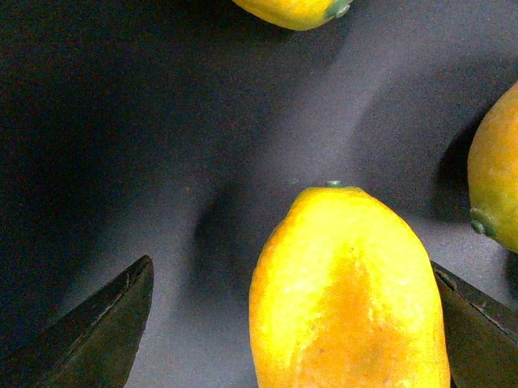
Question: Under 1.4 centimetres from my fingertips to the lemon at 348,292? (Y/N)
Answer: N

